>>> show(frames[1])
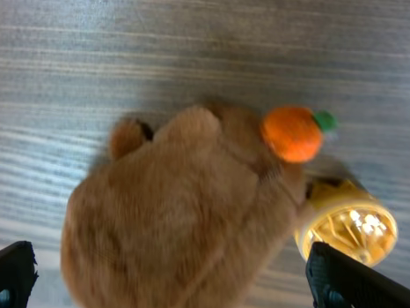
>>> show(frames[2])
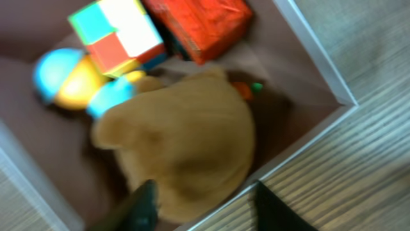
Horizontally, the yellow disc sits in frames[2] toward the left.
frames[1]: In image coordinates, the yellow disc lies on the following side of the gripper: right.
